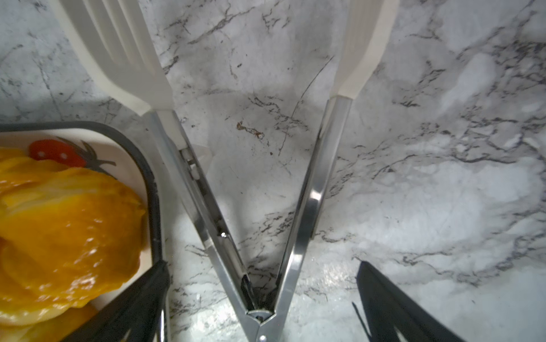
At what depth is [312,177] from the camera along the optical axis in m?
0.089

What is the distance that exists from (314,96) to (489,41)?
10.9 centimetres

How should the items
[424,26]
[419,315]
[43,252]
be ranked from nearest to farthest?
[419,315]
[43,252]
[424,26]

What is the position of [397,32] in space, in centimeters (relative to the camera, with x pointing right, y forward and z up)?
(8.2, 11.8, 7.6)

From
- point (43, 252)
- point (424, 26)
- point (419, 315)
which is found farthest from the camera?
point (424, 26)

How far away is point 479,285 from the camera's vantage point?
0.405ft

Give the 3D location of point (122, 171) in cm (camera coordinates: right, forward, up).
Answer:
(-9.4, 12.5, -0.4)

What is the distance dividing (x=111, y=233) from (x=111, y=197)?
17 mm

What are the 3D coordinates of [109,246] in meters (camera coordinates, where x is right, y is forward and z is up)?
(-0.078, 0.095, -0.038)

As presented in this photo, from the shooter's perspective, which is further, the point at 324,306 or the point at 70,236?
the point at 324,306

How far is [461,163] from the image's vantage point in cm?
12.0

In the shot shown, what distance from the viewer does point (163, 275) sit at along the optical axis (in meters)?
0.084

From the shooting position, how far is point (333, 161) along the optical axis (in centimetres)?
8.7

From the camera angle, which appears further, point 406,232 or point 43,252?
point 406,232

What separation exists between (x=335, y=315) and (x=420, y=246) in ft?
0.229

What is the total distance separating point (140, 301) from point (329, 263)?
0.106 m

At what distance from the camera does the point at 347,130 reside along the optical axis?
12.2 centimetres

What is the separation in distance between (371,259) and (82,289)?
0.164 metres

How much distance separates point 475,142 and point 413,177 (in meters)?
0.042

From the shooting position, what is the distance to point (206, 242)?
0.098m

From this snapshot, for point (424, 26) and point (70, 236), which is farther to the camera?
point (424, 26)

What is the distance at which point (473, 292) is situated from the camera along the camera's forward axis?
124 mm

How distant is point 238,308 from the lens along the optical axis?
107 millimetres
